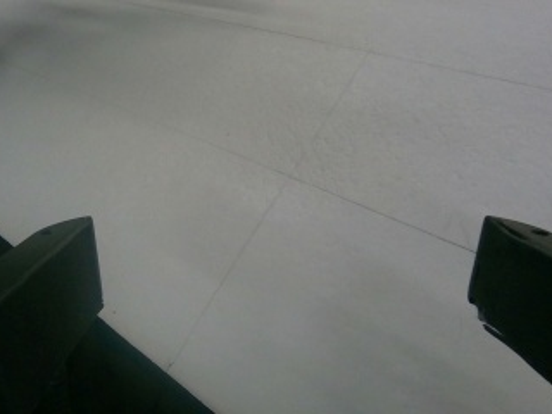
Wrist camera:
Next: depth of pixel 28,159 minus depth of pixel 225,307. 7.2 centimeters.
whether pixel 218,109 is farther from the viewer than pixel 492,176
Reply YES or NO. YES.
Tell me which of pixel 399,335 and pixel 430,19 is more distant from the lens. Pixel 430,19.
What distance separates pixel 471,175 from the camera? 17.6 centimeters.
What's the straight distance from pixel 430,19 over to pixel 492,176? 10.8 centimeters.
